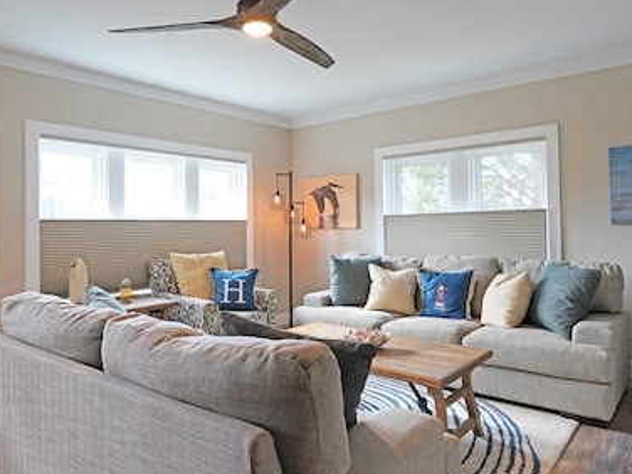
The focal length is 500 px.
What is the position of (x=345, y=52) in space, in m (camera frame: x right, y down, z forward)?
(0.21, -1.40, 3.76)

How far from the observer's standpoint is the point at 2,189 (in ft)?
11.6

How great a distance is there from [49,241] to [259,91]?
2.30 m

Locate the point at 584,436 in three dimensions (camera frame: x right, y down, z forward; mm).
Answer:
(1519, 1133, 2989)

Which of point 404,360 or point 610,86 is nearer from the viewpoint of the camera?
point 404,360

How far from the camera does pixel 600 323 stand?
3182 millimetres

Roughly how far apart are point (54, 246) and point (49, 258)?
10cm

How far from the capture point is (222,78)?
14.0ft

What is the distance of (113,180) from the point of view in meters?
4.36

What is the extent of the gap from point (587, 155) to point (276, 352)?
3.74 meters

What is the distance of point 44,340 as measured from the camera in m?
1.85

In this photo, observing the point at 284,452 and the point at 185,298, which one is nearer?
the point at 284,452

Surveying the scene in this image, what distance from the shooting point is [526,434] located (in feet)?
9.75

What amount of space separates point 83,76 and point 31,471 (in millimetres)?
3225

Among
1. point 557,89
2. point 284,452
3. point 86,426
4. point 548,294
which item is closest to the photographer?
point 284,452

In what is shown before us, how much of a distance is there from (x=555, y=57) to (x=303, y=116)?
8.84ft

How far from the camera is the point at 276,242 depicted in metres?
5.80

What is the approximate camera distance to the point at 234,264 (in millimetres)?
5364

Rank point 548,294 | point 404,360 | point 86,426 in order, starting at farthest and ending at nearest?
point 548,294, point 404,360, point 86,426

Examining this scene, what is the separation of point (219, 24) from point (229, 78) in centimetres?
198

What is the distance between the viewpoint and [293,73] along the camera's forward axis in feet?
13.7

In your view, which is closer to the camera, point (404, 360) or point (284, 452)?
point (284, 452)

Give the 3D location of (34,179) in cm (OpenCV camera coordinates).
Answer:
(-217, -45, 369)
